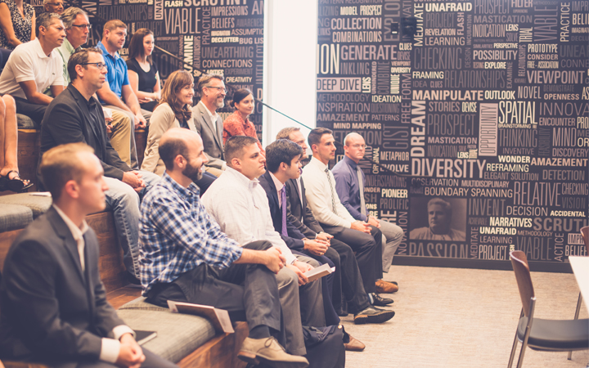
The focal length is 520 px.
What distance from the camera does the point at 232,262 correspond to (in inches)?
93.2

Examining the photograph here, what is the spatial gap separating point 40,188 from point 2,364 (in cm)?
173

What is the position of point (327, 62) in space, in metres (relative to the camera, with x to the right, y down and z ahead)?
(0.37, -1.37, 5.88)

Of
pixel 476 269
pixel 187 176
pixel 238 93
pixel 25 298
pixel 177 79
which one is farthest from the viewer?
pixel 476 269

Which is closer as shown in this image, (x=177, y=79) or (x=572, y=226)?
(x=177, y=79)

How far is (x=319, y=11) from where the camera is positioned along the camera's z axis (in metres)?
5.87

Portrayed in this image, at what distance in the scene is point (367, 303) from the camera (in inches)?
154

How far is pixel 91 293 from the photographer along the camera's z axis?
168 centimetres

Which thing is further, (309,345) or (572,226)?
(572,226)

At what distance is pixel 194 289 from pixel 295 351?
0.58 m

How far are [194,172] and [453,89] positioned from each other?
13.4 feet

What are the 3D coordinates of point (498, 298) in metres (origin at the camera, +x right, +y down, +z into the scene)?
(1.78, 1.00, 4.52)

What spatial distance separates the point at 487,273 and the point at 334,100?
2.52 m

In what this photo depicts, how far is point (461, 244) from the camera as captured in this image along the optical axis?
5777 millimetres

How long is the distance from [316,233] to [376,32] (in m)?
2.83

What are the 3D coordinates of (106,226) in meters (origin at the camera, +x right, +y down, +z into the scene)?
(-1.07, 0.25, 2.97)

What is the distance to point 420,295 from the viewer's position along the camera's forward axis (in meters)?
4.62

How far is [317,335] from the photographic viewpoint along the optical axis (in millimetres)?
2803

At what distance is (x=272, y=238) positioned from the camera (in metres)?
3.17

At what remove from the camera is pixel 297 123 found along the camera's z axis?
6.08 meters

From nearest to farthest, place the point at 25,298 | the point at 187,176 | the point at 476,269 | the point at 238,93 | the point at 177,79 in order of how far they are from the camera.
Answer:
1. the point at 25,298
2. the point at 187,176
3. the point at 177,79
4. the point at 238,93
5. the point at 476,269

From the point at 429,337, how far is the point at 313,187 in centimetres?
148

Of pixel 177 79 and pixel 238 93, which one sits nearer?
pixel 177 79
